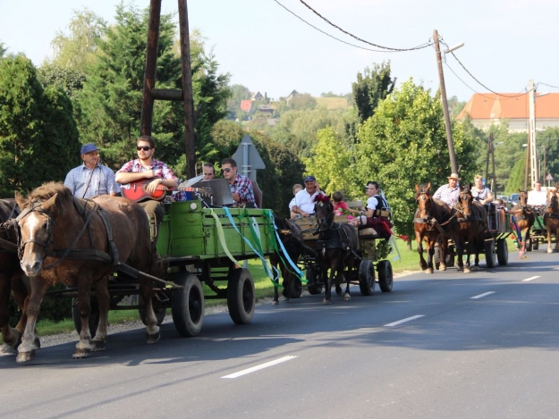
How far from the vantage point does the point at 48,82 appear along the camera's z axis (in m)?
43.2

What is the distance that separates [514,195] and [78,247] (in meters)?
72.7

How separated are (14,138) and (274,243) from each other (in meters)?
5.46

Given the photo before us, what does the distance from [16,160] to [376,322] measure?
7.44 meters

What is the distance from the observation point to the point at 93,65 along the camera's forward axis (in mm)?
35957

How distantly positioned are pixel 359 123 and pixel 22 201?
5023 cm

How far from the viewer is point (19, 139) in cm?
1647

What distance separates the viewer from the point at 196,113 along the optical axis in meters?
34.0

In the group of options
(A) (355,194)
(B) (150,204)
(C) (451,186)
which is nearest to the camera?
(B) (150,204)

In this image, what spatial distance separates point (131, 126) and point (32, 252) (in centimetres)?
2611

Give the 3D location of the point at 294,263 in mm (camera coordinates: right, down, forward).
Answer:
(257, 923, 15506)

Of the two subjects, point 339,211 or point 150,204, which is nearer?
point 150,204

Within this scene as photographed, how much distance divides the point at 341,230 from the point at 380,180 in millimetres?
26994

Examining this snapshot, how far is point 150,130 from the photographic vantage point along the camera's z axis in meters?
17.2

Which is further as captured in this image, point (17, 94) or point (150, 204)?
point (17, 94)

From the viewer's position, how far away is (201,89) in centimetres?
3530

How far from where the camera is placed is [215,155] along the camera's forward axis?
34596 mm

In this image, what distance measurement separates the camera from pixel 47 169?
16616 mm

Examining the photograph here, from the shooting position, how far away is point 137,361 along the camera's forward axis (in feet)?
31.7

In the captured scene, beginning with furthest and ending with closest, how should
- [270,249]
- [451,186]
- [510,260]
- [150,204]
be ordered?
[510,260], [451,186], [270,249], [150,204]

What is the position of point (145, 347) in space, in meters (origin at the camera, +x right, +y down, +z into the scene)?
(-1.58, 1.62, 10.84)

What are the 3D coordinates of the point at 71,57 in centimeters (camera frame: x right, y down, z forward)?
(-1172, -859, 5210)

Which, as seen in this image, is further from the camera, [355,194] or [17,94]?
[355,194]
